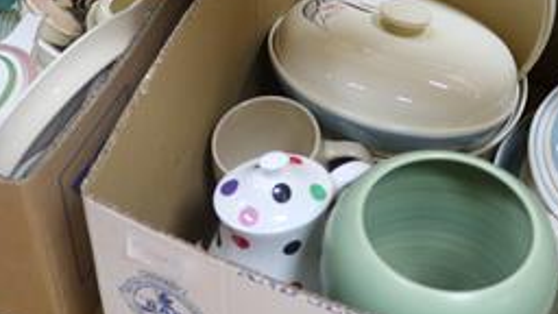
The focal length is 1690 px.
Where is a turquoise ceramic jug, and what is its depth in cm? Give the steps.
Pixel: (445, 254)
Endpoints: (336, 208), (556, 299)
Apparent size = sqrt((556 - 336)^2 + (299 - 208)^2) = 238 px
Real size: about 17.6 cm
Distance = focal length * real size / apparent size = 1690 * 17.6 / 238 = 125.0 cm
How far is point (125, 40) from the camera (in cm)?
134.3
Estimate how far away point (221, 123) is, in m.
1.379
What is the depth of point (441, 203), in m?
1.280
